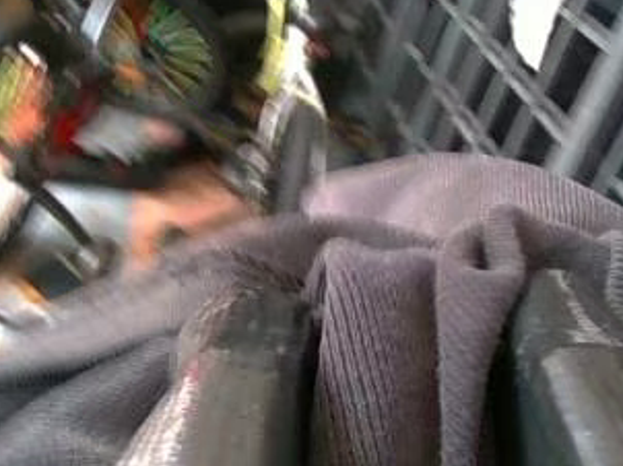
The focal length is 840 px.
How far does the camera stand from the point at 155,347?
10.7 centimetres

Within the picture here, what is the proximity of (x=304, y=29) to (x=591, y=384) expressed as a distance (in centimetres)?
132.8

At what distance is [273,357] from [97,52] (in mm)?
1365

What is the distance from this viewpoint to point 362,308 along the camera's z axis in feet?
0.265

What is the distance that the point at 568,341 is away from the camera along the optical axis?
2.91 inches

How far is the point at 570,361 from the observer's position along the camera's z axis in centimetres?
7.1

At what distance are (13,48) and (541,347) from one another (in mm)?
1200

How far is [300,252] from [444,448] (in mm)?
35

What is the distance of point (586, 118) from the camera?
0.987 m

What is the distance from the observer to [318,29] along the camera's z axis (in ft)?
4.425

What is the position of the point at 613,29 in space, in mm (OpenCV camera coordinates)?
(366, -246, 1011)

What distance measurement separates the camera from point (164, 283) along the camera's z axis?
11.2 centimetres

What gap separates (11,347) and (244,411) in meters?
0.058

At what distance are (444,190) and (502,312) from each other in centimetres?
5.3

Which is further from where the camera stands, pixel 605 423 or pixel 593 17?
pixel 593 17

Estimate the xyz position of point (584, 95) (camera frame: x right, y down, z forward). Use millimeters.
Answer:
(328, -164, 1001)

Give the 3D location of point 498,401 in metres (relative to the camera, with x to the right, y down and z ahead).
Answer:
(0.018, 0.016, 0.080)

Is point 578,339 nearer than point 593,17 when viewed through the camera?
Yes

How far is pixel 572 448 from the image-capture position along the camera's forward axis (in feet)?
0.211

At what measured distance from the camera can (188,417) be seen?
68 mm
